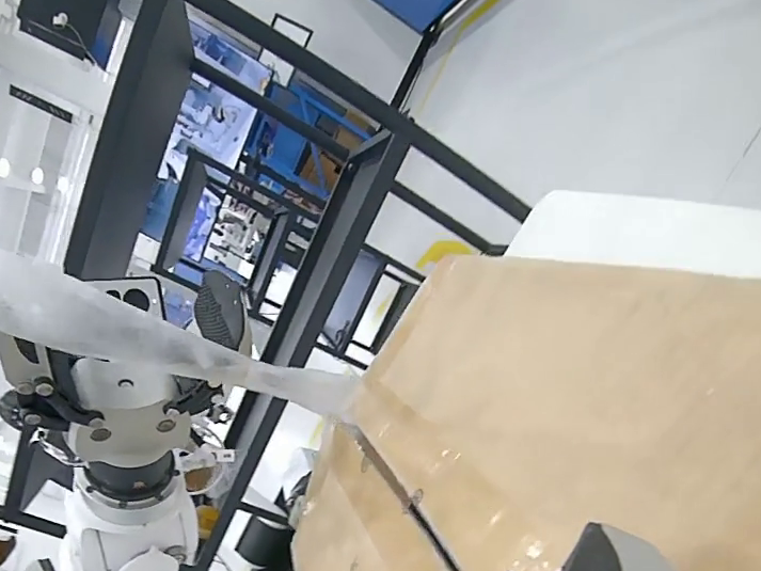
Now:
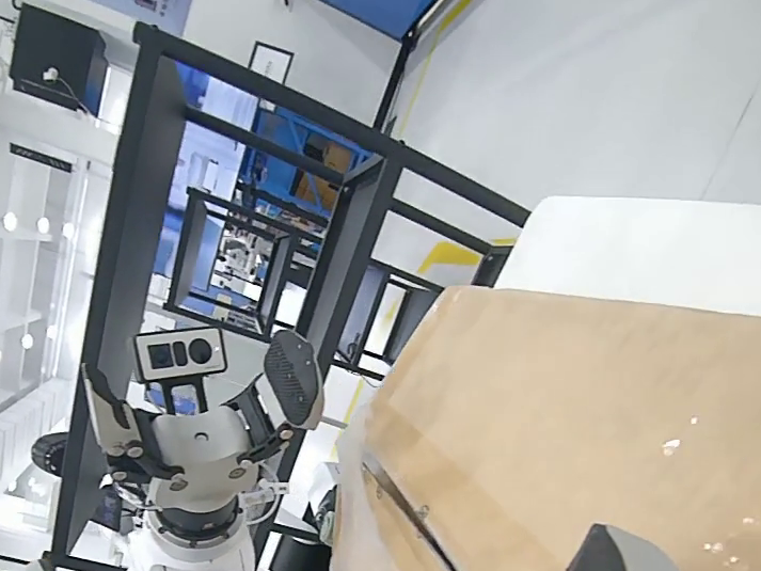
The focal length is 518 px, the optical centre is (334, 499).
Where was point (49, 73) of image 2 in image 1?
[59, 18]
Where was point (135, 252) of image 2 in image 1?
[120, 207]
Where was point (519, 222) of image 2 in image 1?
[520, 217]
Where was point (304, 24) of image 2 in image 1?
[327, 2]
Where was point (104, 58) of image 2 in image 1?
[117, 10]
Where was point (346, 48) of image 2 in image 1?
[366, 33]
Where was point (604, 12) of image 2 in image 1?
[627, 27]
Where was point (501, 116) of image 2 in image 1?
[514, 120]
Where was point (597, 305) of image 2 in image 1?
[601, 274]
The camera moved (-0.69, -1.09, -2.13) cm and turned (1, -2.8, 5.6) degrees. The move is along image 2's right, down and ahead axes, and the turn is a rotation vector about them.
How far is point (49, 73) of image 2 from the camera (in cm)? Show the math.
In image 1: (59, 18)
Lens distortion: too large to triangulate
Depth by eye ~ 298.0 cm
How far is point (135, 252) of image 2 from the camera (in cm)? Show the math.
In image 1: (120, 207)
Lens distortion: too large to triangulate
Depth by eye ~ 76.2 cm
